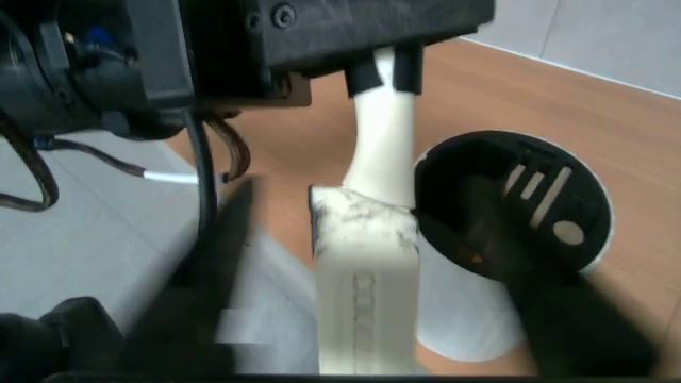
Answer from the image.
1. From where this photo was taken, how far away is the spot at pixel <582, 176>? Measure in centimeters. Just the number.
26.8
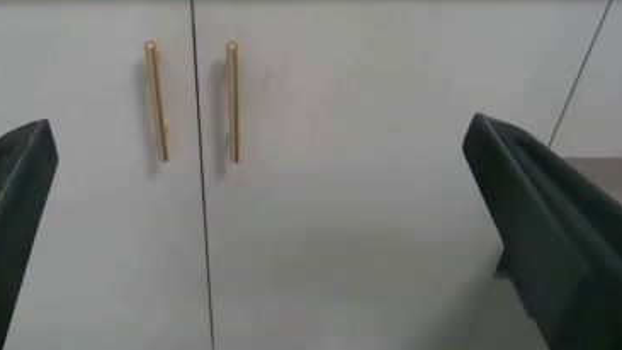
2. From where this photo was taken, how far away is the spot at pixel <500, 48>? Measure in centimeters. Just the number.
59.2
